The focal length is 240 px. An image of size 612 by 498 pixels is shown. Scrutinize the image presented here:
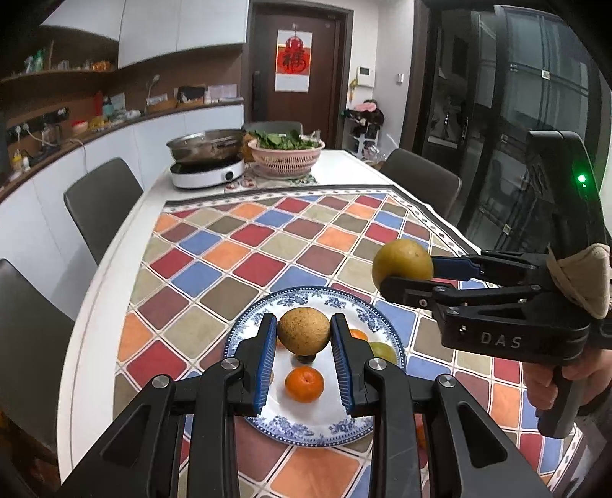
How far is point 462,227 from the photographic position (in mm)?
1333

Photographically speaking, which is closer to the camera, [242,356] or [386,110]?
[242,356]

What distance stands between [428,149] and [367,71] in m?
0.972

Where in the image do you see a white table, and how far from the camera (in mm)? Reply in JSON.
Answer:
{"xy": [114, 268], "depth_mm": 359}

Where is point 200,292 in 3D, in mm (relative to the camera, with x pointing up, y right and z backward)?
(-49, -160, -339)

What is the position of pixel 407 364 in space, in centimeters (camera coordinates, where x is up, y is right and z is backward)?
(-13.3, 13.3, -26.2)

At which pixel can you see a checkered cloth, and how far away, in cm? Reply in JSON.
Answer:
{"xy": [267, 245], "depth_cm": 44.0}

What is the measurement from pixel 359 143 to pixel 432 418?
7.294ft

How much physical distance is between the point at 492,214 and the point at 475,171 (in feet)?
1.056

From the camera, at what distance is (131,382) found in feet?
0.681

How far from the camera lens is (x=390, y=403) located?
59mm

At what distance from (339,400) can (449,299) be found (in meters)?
0.182

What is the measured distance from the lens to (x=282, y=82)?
1748 millimetres

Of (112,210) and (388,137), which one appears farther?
(388,137)

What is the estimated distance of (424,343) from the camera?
0.933 ft

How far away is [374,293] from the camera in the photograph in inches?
14.05

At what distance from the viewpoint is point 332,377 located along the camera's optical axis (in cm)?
24.7

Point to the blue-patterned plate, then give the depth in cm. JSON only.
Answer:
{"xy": [267, 421], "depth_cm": 19.5}

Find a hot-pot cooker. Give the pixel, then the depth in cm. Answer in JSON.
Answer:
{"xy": [206, 168], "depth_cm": 60.9}

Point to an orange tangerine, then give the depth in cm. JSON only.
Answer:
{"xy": [305, 384], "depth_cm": 20.8}

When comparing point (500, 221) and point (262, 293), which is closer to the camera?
point (262, 293)

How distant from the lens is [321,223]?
1.680 feet

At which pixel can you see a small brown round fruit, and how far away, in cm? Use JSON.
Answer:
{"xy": [303, 331], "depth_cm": 10.8}
